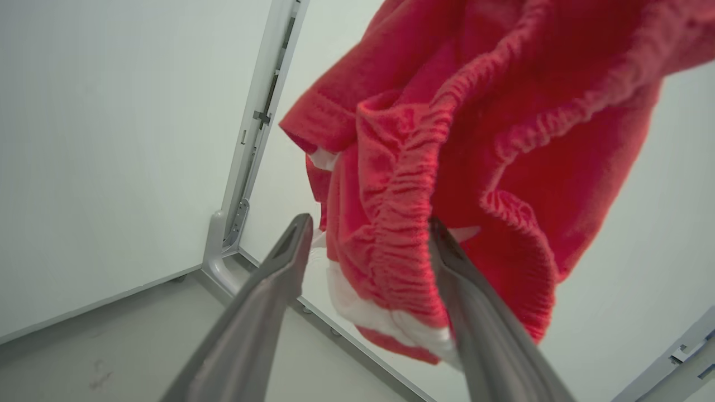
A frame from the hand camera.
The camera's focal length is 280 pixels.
In this picture, how far from the camera is the spot at pixel (129, 319)? -> 62.1 centimeters
how far apart the spot at pixel (129, 319) and the spot at pixel (554, 347) -> 92.7 centimeters
the camera and the spot at pixel (630, 353) more than 30 centimeters apart? -> Yes
